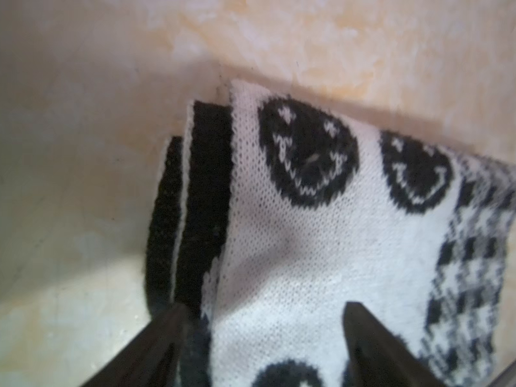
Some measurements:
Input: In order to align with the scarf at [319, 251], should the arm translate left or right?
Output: Right.
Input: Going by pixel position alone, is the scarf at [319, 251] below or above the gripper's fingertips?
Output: Above.
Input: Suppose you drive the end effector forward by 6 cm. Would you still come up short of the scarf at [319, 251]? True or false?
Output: False.
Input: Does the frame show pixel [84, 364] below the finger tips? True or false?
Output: True.
